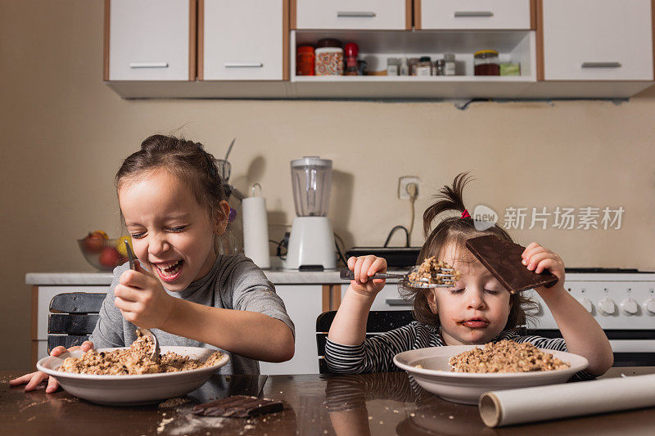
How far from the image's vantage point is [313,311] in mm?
1957

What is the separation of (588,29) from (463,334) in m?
1.72

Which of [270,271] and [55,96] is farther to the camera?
[55,96]

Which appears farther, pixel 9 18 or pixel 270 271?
pixel 9 18

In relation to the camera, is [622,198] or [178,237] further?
[622,198]

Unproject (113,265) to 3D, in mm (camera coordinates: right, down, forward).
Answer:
(-813, 180, 2107)

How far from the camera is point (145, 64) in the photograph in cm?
217

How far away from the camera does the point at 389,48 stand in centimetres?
245

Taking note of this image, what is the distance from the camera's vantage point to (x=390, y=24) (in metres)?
2.19

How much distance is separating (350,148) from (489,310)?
162 centimetres

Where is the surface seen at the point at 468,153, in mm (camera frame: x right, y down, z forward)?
(646, -296, 2537)

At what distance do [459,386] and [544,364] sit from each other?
0.12 meters

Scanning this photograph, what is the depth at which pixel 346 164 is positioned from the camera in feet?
8.32

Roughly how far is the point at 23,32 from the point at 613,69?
101 inches

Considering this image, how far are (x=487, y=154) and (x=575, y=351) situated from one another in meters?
1.77

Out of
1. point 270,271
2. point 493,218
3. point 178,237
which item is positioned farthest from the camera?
point 493,218

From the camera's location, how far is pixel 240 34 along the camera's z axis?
2180mm

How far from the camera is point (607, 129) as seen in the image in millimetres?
2543

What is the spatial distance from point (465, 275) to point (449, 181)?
1527 mm

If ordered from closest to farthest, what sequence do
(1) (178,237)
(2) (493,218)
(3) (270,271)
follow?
1. (1) (178,237)
2. (3) (270,271)
3. (2) (493,218)

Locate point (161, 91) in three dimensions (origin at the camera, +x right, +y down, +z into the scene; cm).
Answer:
(-71, -55, 239)

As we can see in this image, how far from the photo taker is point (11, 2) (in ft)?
8.29

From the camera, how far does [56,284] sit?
196cm
